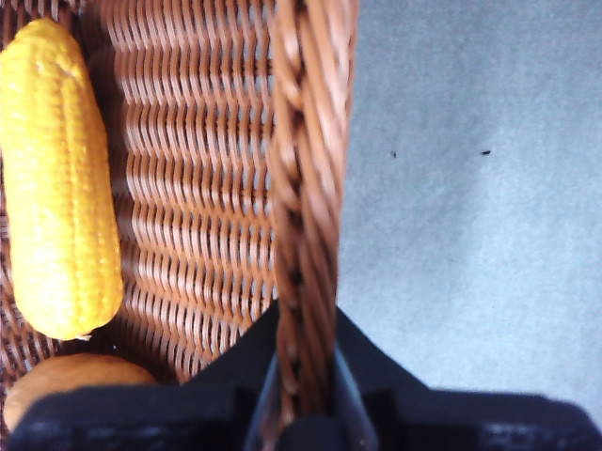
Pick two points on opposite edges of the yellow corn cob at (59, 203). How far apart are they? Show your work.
Physical span ≈ 13.6 cm
Edges: (43, 20), (72, 337)
Span in pixels = √((72 - 43)² + (337 - 20)²) = 318 px
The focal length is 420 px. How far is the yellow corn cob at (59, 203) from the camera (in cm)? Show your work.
Depth = focal length × physical span / span in pixels = 420 × 13.6 / 318 = 18.0 cm
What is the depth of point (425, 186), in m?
0.263
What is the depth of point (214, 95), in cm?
16.9
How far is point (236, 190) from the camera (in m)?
0.170
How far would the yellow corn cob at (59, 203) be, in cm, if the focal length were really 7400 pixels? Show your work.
Depth = focal length × physical span / span in pixels = 7400 × 13.6 / 318 = 316.5 cm
